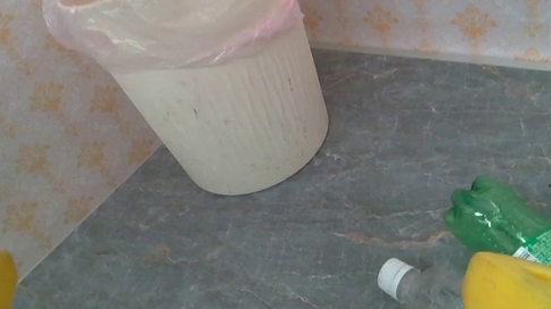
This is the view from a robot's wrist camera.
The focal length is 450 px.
<question>To grab the thin pinkish liner from the side while staying clear of the green bottle near (510, 226), approach from its right or left side, camera's view?
1. left 2. right</question>
<answer>1</answer>
<question>Should I advise someone starting from the green bottle near (510, 226) to search to the right in the image for the thin pinkish liner?
1. no 2. yes</question>
<answer>1</answer>
